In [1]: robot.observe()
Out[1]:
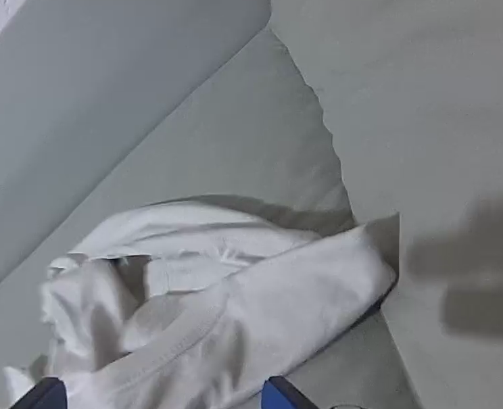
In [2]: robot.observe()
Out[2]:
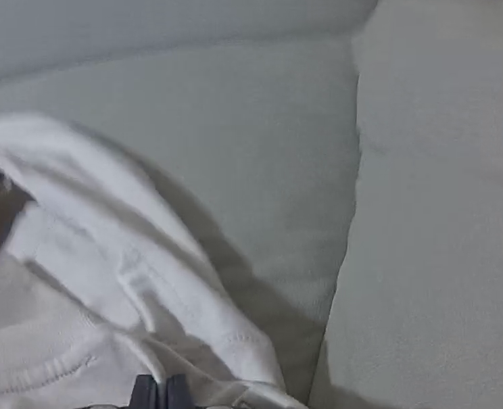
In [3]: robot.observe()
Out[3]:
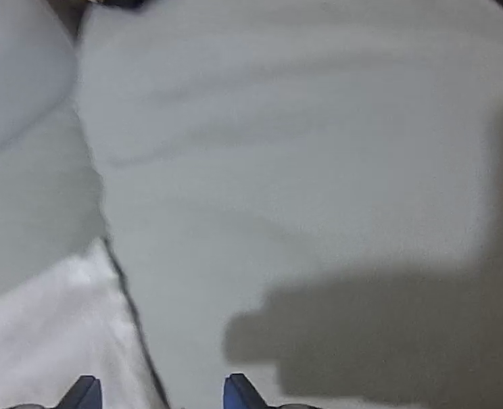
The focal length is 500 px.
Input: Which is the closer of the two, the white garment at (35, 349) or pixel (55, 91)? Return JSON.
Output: {"value": "white garment at (35, 349)"}
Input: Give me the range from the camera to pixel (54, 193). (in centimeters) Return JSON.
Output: {"value_cm": 40.5}
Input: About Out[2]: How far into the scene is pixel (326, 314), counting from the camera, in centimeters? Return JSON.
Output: {"value_cm": 20.5}
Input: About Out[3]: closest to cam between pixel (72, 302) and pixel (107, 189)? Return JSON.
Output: {"value": "pixel (72, 302)"}
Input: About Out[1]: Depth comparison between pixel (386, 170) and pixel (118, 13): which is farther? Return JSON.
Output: {"value": "pixel (118, 13)"}
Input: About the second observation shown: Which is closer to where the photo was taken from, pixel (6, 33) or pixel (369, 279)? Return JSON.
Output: {"value": "pixel (369, 279)"}
